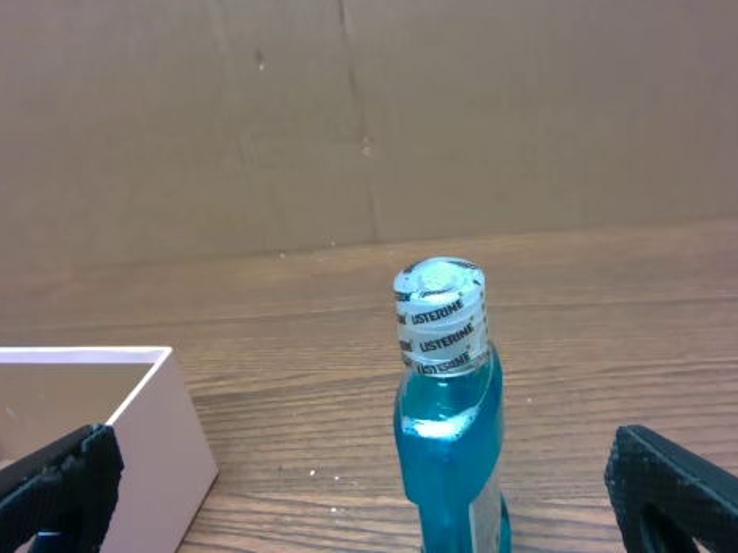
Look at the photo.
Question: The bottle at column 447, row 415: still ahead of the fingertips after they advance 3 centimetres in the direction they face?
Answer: Yes

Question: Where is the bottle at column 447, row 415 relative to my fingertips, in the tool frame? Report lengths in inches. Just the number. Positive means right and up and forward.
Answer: 1.1, -1.5, 2.1

